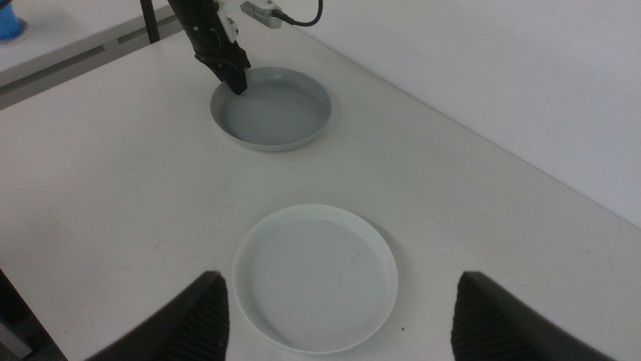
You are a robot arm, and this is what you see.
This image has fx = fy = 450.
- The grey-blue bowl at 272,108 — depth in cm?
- roughly 70.8 centimeters
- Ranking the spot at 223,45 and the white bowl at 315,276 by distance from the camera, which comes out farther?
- the spot at 223,45
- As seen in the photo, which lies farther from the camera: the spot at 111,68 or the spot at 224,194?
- the spot at 111,68
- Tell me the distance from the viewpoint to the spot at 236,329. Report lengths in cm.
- roughly 48.8 centimeters
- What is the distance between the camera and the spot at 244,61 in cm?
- roughly 68.5 centimeters
